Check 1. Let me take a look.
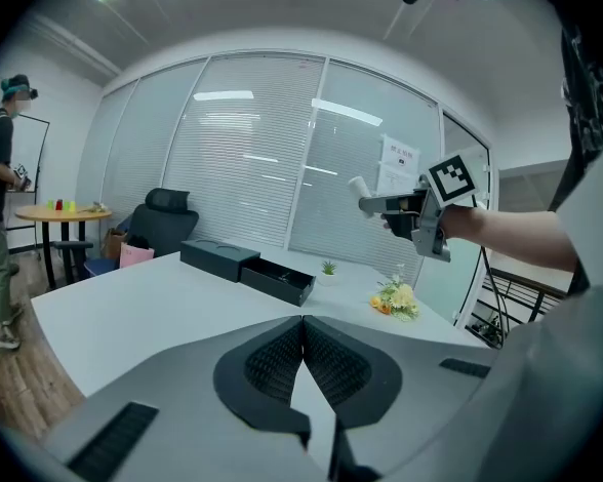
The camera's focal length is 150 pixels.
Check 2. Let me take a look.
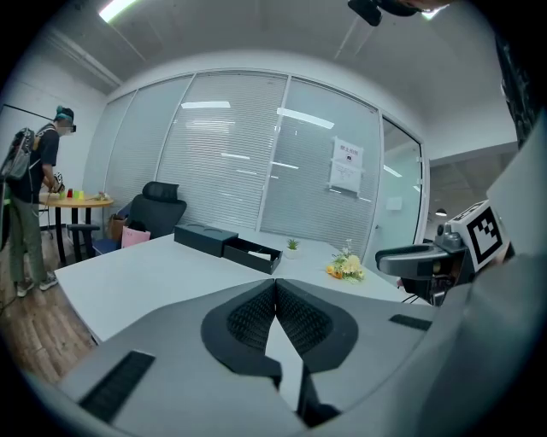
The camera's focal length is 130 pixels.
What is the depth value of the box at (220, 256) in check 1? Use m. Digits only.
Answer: 0.422
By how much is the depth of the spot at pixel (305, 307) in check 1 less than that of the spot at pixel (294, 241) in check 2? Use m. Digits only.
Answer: 0.224
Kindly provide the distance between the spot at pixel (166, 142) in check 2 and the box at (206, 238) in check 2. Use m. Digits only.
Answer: 1.297
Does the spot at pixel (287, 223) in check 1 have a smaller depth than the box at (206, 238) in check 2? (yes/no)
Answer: no
